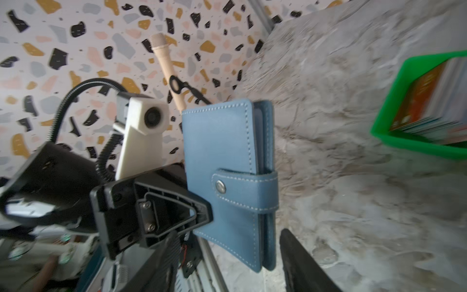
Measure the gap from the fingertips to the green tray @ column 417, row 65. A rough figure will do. 0.35 metres
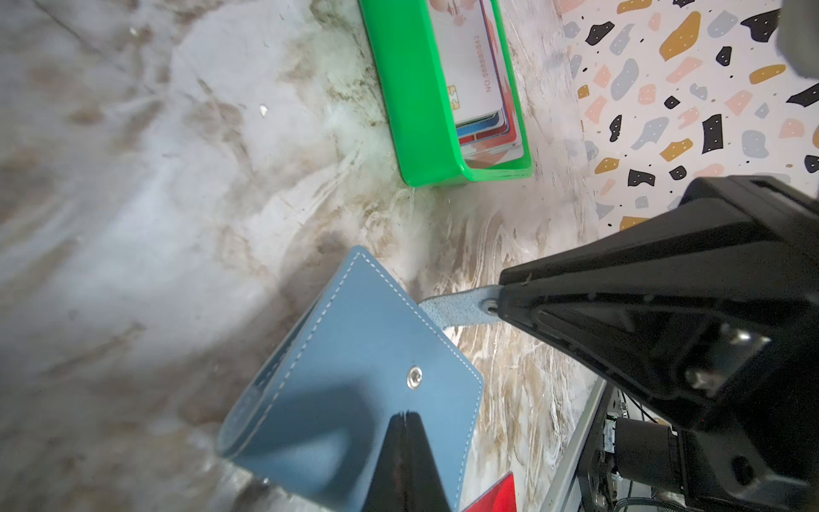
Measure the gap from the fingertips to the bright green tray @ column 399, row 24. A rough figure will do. 0.15 metres
